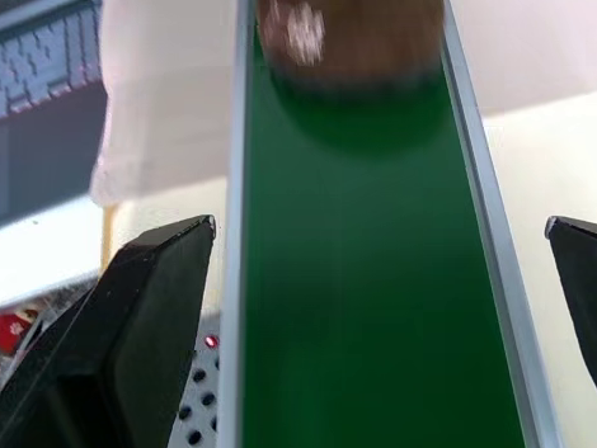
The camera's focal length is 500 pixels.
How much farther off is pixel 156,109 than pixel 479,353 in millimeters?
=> Just about 165 mm.
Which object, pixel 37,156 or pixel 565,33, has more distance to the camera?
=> Pixel 37,156 is deeper.
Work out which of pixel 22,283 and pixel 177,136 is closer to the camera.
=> The closer one is pixel 177,136.
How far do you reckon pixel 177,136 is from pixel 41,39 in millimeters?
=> The distance is about 267 mm.
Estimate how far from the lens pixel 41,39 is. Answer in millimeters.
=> Looks like 453 mm.
